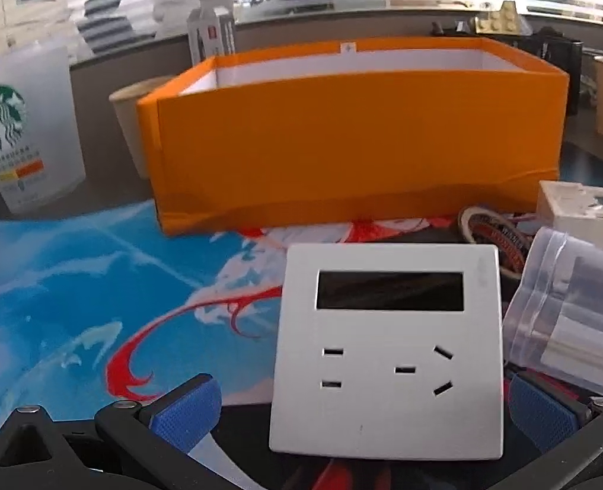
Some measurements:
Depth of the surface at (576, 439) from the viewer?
70 mm

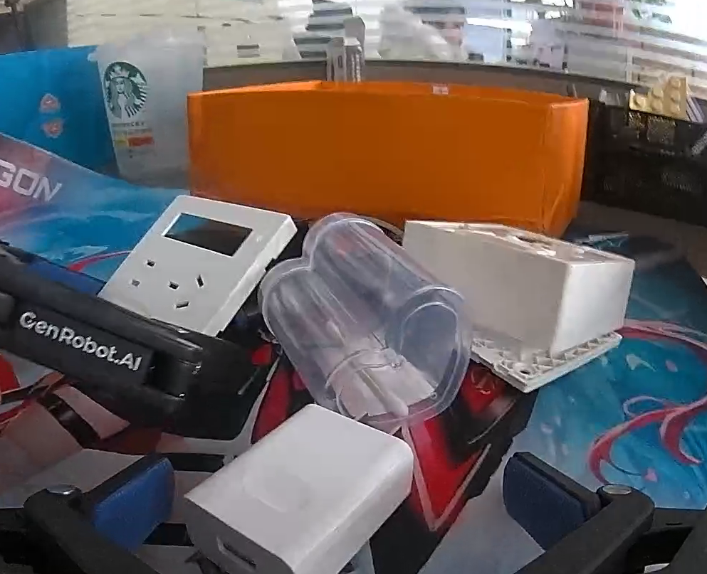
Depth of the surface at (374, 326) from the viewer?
177 mm

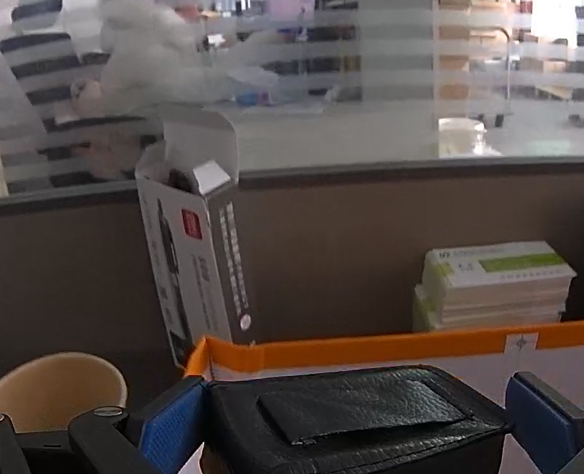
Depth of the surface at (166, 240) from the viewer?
321 mm

